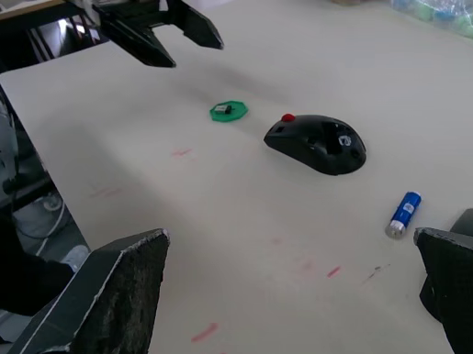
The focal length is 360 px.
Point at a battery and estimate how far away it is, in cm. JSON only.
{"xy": [402, 215], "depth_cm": 27.4}
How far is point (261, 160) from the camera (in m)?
0.370
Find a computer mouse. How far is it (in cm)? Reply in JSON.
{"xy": [323, 142], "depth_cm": 33.8}
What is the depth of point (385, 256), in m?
0.263
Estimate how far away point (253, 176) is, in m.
0.352
